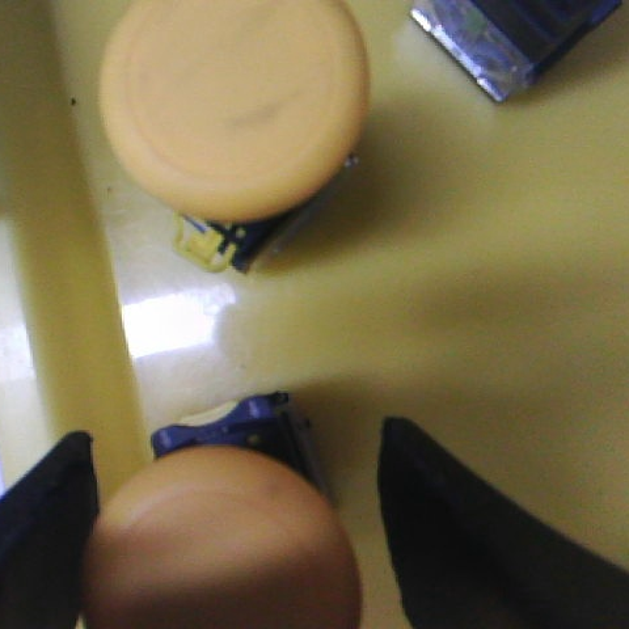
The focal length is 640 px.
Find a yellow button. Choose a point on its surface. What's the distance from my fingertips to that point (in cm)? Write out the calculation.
Where the fingertips would meet: pixel (248, 476), depth ≈ 11.7 cm
Yellow button: pixel (233, 98), depth ≈ 8.9 cm
Forward = object depth - fingertip depth = 8.9 - 11.7 = -2.8 cm
Right of the fingertips ≈ -0.3 cm
Down from the fingertips ≈ -5.9 cm
Total distance = √(forward² + right² + down²) = √((-2.8)² + (-0.3)² + (-5.9)²) = 6.5 cm
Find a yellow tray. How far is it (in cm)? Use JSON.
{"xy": [467, 294], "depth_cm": 15.9}
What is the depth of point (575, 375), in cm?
15.6
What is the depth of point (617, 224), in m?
0.157
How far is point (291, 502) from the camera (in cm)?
8.4
